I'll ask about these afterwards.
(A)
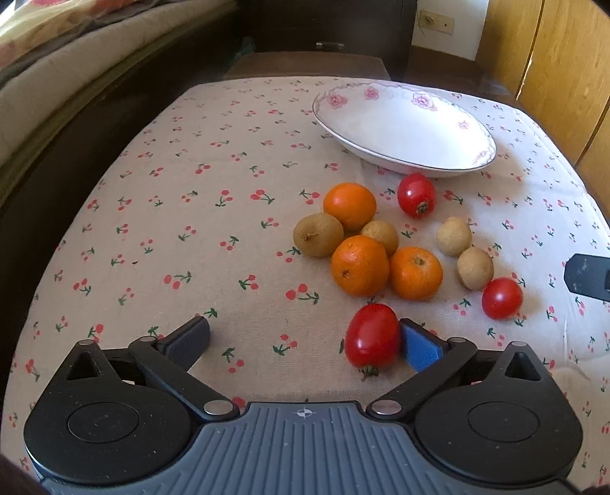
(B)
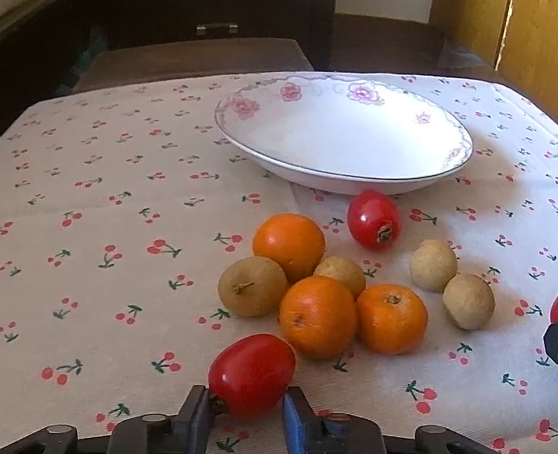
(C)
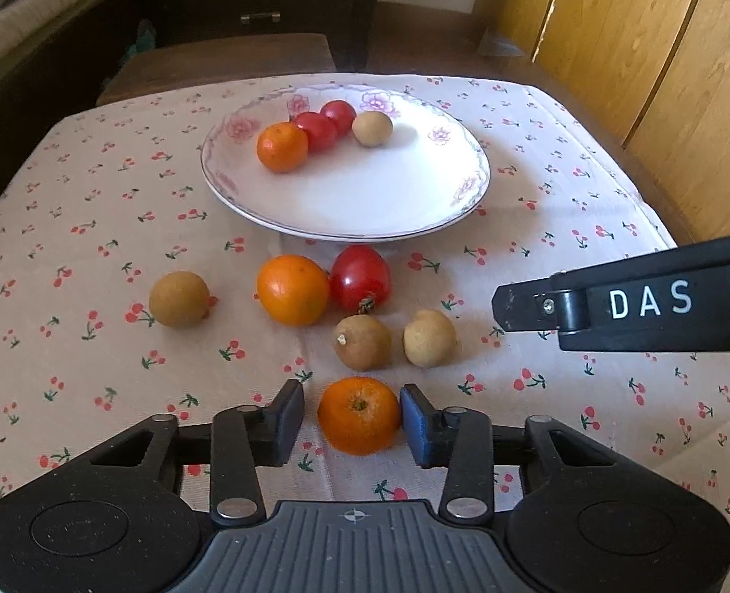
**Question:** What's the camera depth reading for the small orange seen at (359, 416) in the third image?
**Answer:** About 147 mm

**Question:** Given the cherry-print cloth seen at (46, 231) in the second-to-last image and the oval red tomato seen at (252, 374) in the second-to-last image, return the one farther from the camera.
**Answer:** The cherry-print cloth

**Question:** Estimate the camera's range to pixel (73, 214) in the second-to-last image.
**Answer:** About 256 mm

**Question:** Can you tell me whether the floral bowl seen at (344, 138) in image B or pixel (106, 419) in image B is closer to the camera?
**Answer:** Pixel (106, 419) in image B

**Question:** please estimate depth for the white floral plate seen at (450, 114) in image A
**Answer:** About 271 mm

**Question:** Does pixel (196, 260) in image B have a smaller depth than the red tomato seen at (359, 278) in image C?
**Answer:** No

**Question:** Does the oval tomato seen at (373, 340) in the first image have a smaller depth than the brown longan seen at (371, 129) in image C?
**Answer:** Yes

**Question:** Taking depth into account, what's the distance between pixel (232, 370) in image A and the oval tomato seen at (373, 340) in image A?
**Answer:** About 75 mm

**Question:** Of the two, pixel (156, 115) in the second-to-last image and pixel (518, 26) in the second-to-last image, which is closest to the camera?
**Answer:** Pixel (156, 115) in the second-to-last image

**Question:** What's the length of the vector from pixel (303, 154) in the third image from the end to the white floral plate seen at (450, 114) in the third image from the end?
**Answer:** About 188 mm

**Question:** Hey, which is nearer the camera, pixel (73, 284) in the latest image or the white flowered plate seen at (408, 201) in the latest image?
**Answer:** Pixel (73, 284) in the latest image

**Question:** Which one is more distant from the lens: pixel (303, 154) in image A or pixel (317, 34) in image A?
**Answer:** Pixel (317, 34) in image A

